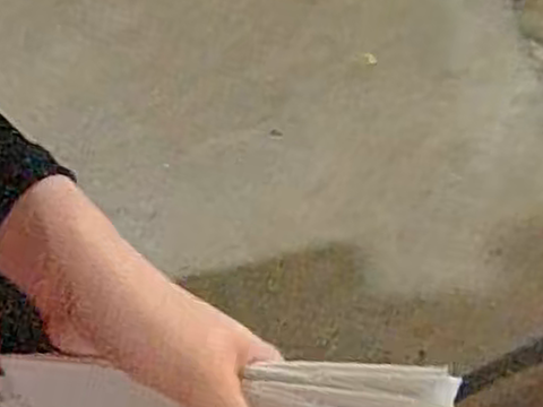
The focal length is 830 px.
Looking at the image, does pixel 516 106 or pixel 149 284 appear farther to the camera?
pixel 516 106

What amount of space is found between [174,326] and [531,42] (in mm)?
1094

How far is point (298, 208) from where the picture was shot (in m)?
1.232

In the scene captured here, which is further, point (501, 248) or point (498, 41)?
point (498, 41)

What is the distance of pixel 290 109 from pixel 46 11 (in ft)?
1.361

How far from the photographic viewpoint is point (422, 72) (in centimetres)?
131.0

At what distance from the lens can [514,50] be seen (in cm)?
129.5

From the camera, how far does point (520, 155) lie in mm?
1237

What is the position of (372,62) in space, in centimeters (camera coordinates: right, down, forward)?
(15.1, -21.0, 127.6)

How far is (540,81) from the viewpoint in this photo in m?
1.269

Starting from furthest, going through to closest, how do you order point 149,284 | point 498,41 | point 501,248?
point 498,41, point 501,248, point 149,284

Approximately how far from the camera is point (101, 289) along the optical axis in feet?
1.094

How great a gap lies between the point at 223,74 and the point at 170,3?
15.4cm

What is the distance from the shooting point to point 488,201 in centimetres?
121.0

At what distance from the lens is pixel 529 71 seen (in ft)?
4.196

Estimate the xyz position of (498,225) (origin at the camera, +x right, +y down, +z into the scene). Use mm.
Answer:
(320, 32, 1194)

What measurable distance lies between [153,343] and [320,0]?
1129 millimetres

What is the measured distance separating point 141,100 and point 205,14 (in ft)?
0.622

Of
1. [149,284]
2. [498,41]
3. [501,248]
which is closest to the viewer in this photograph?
[149,284]

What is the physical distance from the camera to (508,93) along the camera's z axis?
127.5 centimetres

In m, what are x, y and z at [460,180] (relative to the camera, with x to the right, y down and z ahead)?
(0.274, -0.033, 1.228)

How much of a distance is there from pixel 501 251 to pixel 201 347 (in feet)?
3.048

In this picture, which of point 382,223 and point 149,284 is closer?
point 149,284
